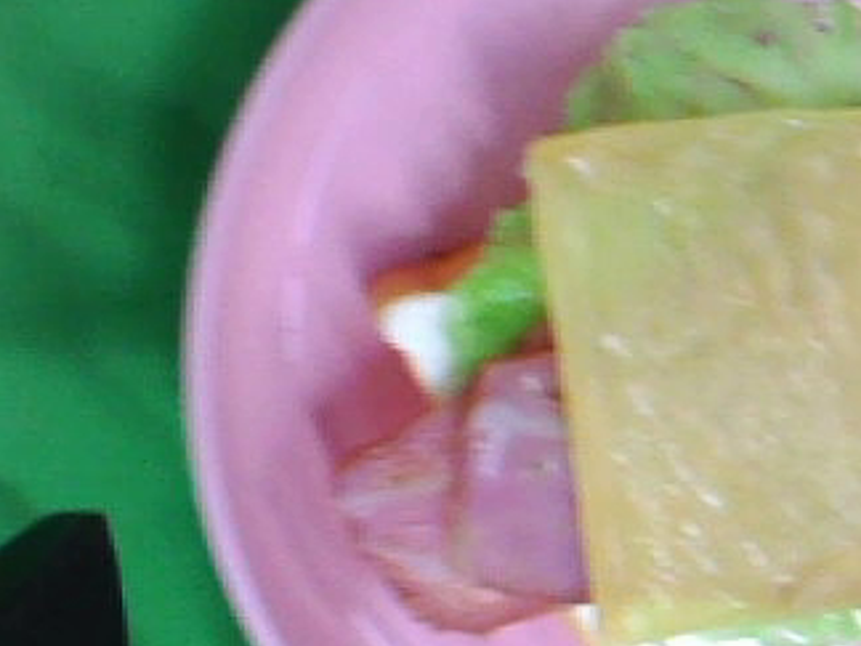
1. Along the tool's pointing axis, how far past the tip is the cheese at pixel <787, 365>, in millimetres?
around 103 mm
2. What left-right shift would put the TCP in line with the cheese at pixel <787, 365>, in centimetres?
4.4 cm right
